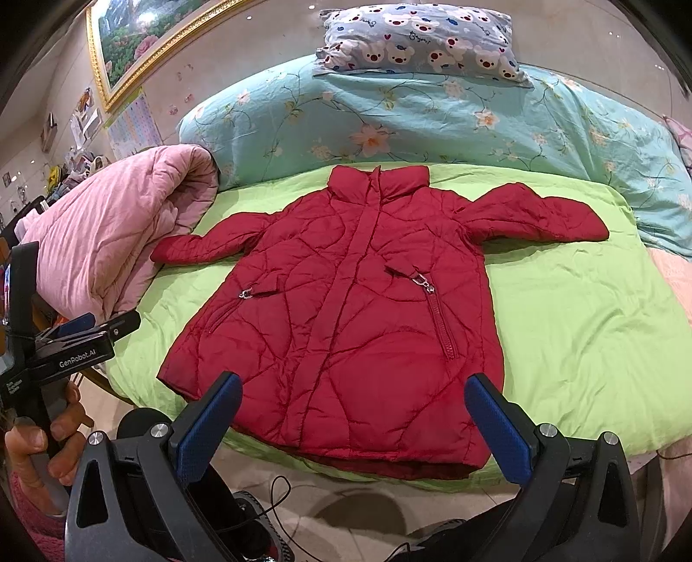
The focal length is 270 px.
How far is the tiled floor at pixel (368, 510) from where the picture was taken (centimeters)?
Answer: 48.9 cm
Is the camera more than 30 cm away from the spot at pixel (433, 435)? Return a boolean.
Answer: false
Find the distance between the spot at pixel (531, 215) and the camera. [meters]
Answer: 0.399 m
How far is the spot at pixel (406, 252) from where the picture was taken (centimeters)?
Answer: 44.1 cm
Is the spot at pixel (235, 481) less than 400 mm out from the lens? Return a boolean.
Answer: false
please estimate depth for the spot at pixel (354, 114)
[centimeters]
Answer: 59.0 cm
